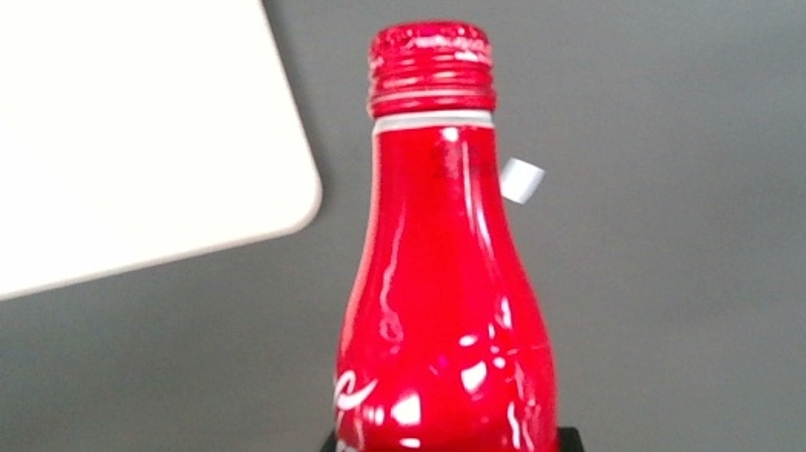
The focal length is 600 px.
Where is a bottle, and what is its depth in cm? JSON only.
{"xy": [443, 386], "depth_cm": 11.1}
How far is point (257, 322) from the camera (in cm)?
44.9
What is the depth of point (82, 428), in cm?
46.7
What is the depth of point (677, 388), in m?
0.510
